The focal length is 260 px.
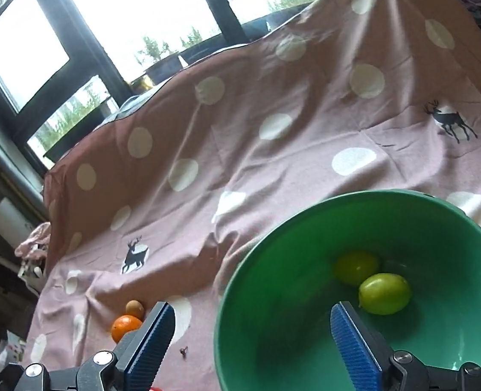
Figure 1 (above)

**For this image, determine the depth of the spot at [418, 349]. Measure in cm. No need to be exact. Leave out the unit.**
14

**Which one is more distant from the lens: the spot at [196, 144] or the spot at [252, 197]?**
spot at [196, 144]

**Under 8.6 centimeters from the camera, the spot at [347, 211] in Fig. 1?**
No

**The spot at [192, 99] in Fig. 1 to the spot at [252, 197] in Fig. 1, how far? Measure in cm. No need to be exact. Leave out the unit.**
30

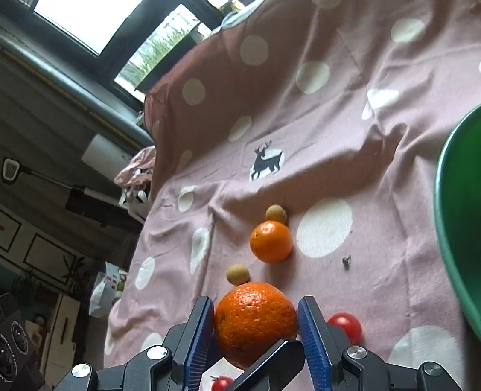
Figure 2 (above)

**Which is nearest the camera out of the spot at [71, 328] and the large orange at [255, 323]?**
large orange at [255, 323]

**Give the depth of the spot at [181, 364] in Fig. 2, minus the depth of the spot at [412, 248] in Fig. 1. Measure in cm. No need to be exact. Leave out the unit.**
-12

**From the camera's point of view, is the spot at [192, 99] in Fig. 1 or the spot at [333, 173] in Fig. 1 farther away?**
spot at [192, 99] in Fig. 1

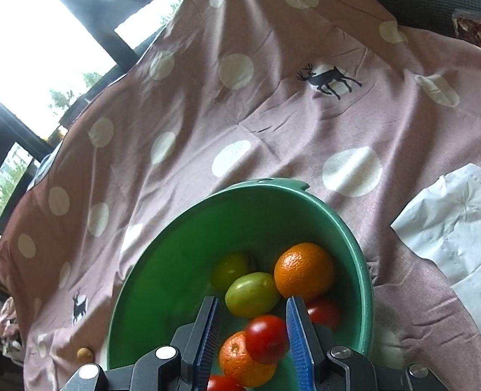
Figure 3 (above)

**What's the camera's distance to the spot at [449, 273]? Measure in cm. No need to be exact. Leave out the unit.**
13

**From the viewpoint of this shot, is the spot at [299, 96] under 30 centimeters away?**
No

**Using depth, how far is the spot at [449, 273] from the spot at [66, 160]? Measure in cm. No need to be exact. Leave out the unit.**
69

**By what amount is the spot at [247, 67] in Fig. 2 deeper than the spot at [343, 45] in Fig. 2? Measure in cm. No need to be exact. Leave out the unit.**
14

